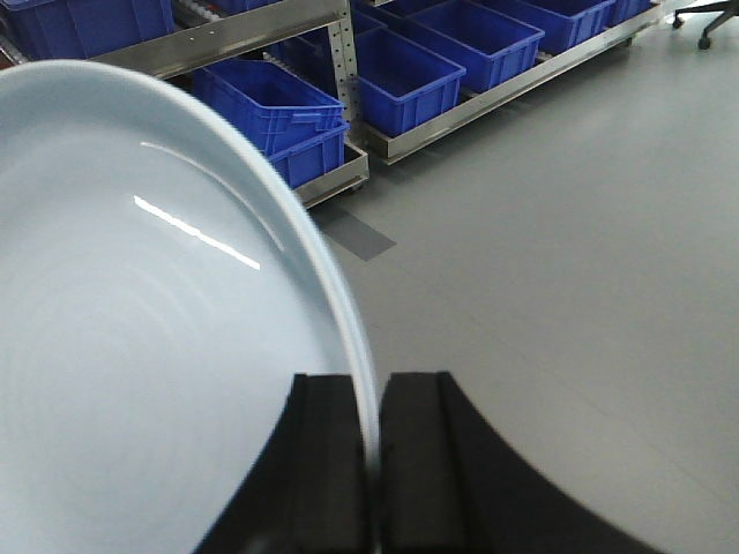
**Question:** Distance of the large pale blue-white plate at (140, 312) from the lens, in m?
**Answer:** 0.161 metres

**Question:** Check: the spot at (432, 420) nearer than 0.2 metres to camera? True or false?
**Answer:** true

